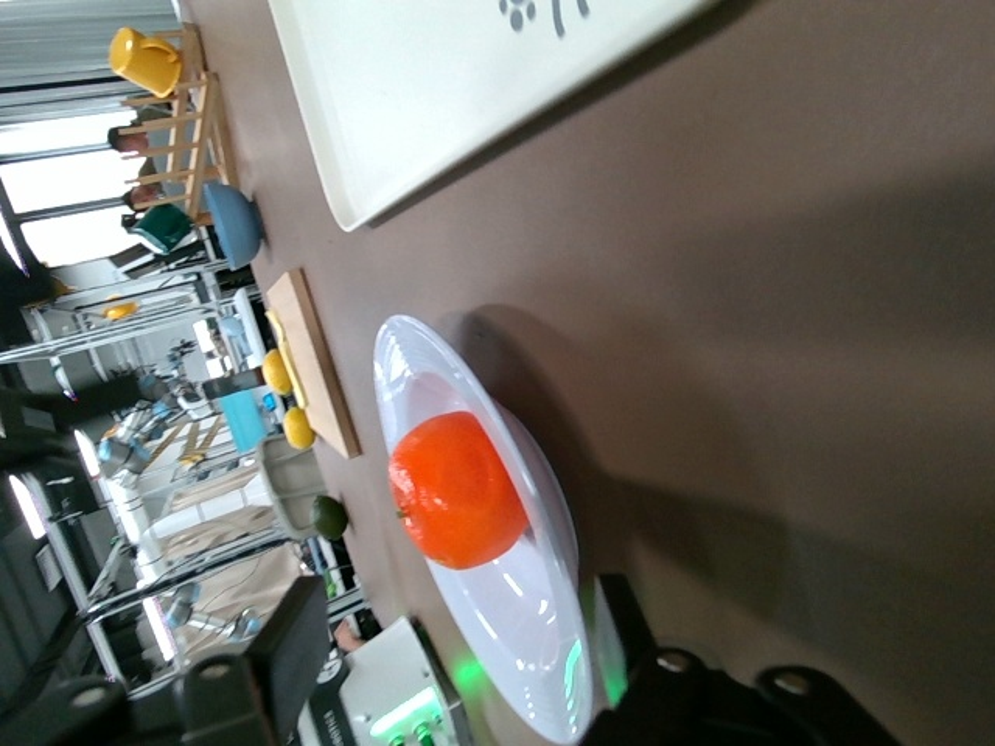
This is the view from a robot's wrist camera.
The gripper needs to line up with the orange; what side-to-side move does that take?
Left 8 millimeters.
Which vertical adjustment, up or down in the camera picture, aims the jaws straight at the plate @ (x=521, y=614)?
Down.
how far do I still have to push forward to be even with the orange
~103 millimeters.
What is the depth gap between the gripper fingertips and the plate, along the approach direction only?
~149 millimeters.
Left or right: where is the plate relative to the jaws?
Right.
